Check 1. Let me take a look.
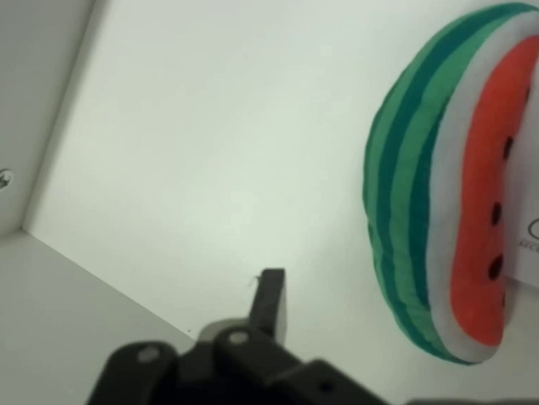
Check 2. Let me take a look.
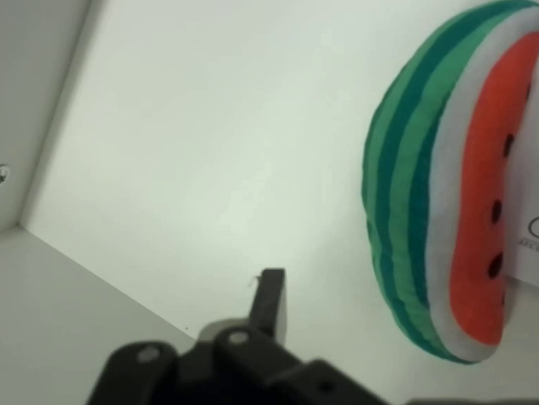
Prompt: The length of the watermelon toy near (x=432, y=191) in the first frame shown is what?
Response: 119 millimetres

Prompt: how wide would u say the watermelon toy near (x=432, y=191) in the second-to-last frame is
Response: 46 millimetres

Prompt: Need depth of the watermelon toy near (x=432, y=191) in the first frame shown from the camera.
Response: 153 millimetres

